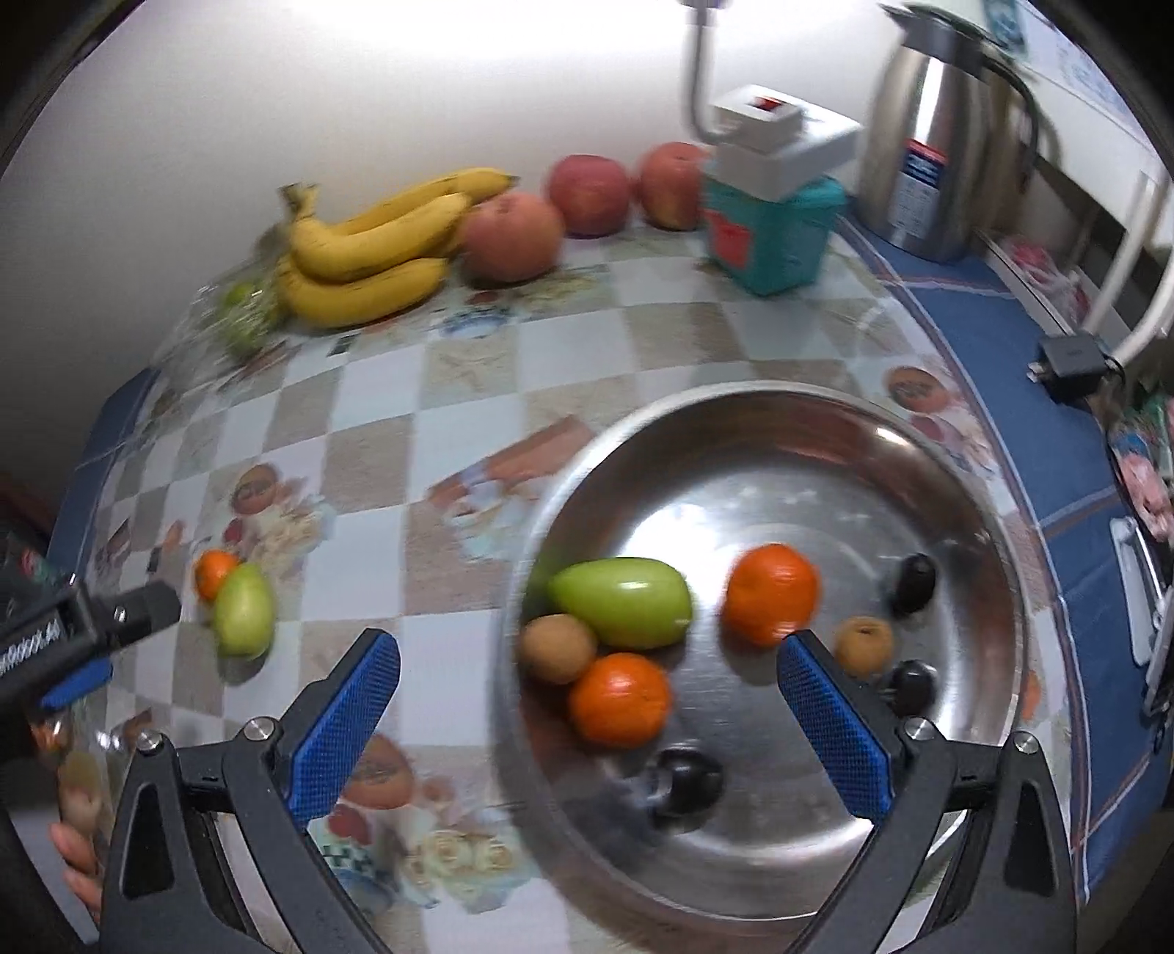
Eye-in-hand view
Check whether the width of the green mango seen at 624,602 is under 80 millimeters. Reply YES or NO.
YES.
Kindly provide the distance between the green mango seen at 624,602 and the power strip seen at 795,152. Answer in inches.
Around 9.8 inches.
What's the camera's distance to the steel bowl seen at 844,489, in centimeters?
Around 20.0 centimeters.
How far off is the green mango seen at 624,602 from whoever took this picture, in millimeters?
Around 160 millimeters.
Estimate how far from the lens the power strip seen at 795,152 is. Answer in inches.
Around 6.6 inches.
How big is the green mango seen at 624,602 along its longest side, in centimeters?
Around 5.1 centimeters.
